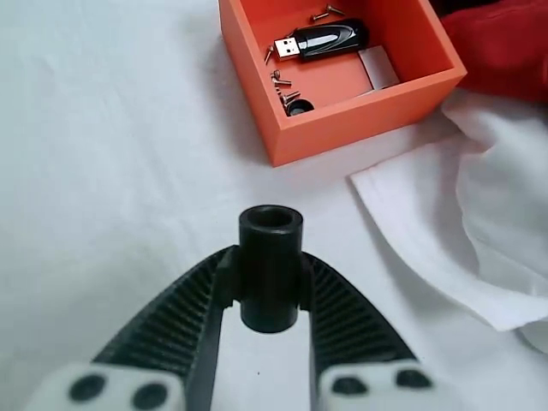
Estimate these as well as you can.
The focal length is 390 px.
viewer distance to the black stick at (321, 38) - 9.5 in
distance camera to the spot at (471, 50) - 8.2 in
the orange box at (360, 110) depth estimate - 7.7 in
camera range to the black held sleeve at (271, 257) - 4.9 in
